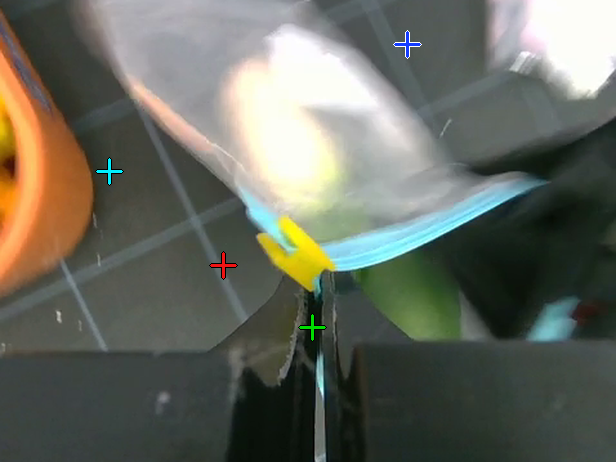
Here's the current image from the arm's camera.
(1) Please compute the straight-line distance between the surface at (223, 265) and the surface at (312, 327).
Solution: 32.9 centimetres
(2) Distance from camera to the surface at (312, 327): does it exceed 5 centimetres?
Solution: yep
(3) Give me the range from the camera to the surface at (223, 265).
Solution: 41.5 centimetres
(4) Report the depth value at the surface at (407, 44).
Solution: 43.6 centimetres
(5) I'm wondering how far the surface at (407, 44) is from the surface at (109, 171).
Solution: 27.4 centimetres
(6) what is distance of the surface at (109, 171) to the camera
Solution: 40.7 centimetres
